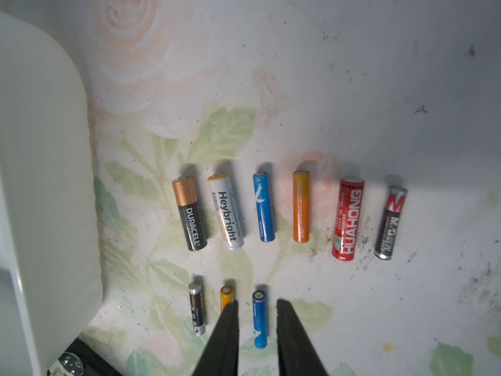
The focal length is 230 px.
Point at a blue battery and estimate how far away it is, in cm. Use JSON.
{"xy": [259, 325], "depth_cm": 17.3}
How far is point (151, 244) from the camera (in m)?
0.180
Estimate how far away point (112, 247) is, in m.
0.188
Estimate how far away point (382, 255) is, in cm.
14.0
